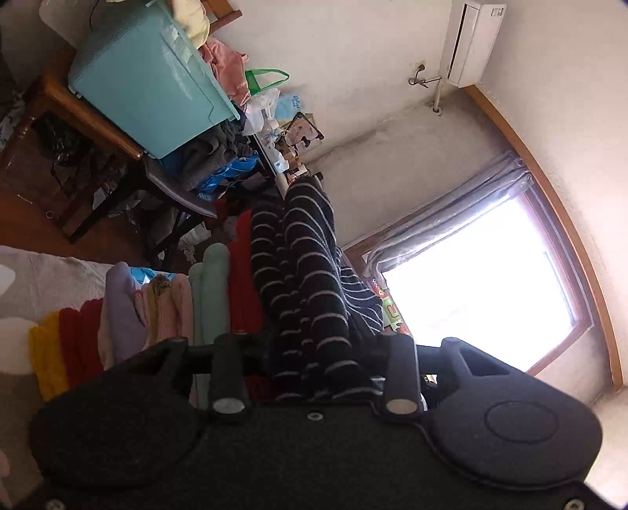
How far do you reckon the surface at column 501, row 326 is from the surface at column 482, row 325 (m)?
Approx. 0.17 m
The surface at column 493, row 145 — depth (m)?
Approx. 1.96 m
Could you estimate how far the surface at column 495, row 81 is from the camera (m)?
Approx. 1.63 m
